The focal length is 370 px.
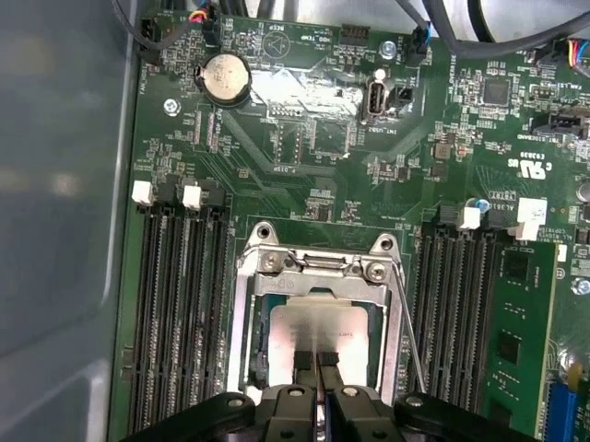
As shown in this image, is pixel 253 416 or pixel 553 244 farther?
pixel 553 244

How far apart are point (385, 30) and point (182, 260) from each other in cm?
13.8

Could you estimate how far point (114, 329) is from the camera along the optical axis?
6.49 inches

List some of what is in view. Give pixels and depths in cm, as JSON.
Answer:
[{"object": "framing cpu cover", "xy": [241, 318], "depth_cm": 16.3}]

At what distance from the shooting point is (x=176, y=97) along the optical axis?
0.164 m

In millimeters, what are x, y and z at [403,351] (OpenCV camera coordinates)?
(50, 57, 165)

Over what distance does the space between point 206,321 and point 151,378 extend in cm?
3.6

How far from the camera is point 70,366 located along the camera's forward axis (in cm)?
13.6

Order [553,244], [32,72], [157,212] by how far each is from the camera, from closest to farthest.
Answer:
[32,72], [553,244], [157,212]

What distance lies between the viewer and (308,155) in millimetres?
165

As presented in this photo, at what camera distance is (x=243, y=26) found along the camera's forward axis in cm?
16.4

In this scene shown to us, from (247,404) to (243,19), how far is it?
157 millimetres

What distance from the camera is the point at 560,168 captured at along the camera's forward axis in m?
0.167

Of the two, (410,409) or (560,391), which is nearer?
(410,409)

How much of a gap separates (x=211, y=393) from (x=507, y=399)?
0.126 m

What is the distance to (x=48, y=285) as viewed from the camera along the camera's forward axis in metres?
0.118

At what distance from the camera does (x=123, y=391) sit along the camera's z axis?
0.164 meters

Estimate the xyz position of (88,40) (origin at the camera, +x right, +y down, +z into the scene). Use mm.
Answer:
(-72, -65, 128)
